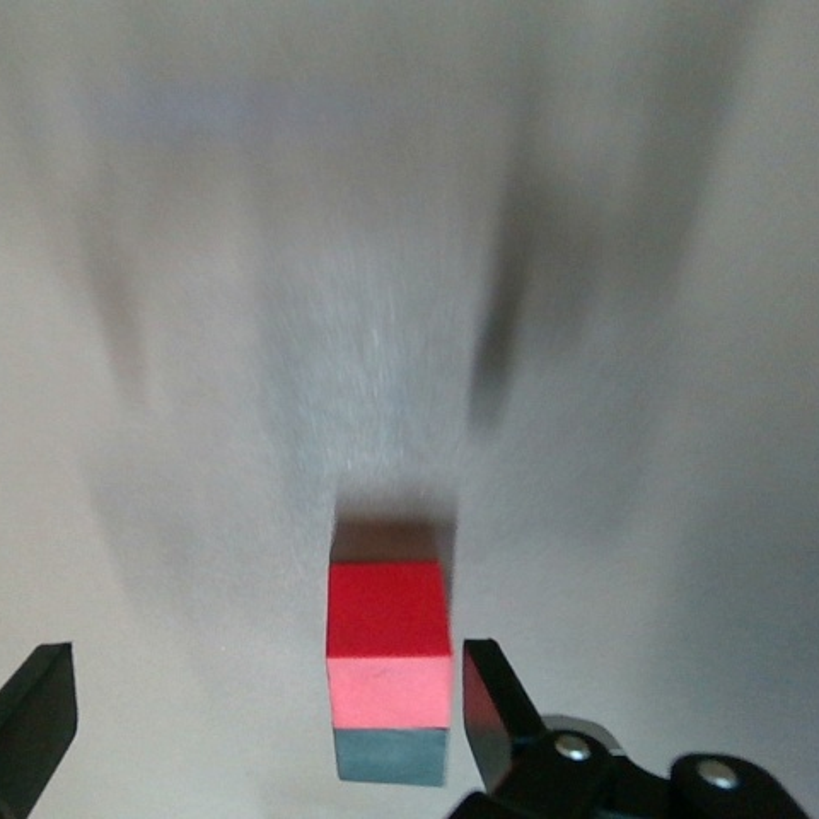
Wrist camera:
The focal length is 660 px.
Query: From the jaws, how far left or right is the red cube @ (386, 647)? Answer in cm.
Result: Maybe 3.0 centimeters right.
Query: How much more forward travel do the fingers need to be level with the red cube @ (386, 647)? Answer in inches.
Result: It's 0.4 inches.
